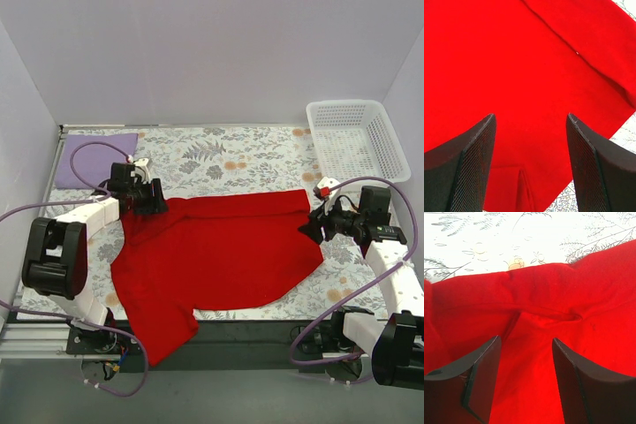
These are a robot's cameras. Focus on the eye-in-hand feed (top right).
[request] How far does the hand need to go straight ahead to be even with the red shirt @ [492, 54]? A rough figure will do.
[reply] I'd say 5in.
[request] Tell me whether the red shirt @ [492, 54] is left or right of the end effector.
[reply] Left, that's it.
